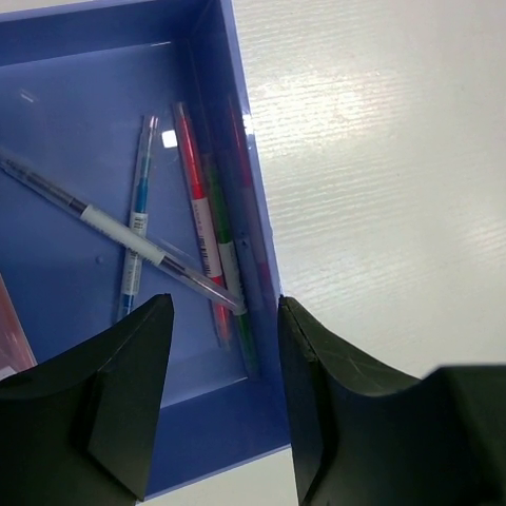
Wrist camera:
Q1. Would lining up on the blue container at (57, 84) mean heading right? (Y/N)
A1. N.

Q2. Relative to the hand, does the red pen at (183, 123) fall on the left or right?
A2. Left.

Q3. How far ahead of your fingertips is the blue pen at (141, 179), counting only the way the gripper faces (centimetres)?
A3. 10 cm.

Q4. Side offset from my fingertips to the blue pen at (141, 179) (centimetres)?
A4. Left by 5 cm.

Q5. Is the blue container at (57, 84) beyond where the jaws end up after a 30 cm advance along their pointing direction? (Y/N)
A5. N.

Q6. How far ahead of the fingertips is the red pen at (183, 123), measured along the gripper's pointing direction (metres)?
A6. 0.12 m.

